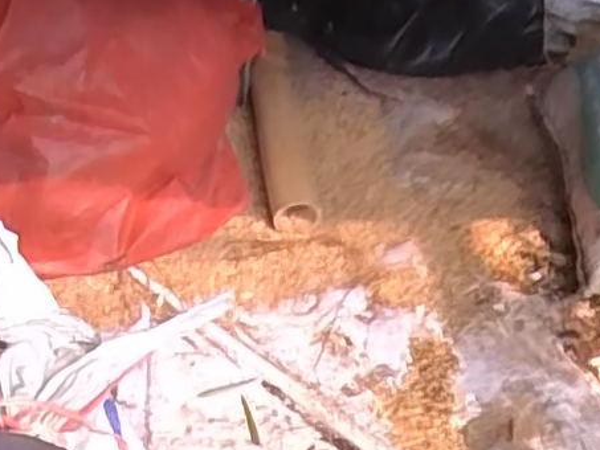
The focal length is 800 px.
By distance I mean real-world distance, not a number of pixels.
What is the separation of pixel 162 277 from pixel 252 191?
23.8 cm

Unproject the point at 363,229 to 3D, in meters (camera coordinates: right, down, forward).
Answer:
(0.097, 0.010, 1.315)

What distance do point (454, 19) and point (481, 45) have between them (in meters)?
0.085

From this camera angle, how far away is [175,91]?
1.112 m

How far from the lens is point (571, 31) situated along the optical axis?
70.11 inches

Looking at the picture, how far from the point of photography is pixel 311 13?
1.652 metres

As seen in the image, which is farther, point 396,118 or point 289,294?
point 396,118

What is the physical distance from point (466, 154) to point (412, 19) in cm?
28.6

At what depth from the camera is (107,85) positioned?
104.4cm

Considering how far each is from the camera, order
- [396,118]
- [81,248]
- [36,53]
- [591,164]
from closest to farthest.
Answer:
1. [36,53]
2. [81,248]
3. [591,164]
4. [396,118]

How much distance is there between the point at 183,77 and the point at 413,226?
0.456 m

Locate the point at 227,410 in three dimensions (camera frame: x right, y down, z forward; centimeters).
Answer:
(-9.0, 23.1, 97.4)

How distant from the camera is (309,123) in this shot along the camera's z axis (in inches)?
58.33

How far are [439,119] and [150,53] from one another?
657 mm

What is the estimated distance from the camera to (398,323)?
3.703ft

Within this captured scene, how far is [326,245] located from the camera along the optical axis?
1.252 m

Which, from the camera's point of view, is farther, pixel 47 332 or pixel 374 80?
pixel 374 80

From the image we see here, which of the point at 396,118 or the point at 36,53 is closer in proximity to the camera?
the point at 36,53

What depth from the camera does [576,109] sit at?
4.541 feet

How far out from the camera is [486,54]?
164.3cm

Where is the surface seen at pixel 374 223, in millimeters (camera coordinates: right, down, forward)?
(115, 0, 1342)

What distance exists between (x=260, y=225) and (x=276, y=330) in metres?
0.215

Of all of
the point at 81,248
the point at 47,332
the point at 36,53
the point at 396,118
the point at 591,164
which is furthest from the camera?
the point at 396,118
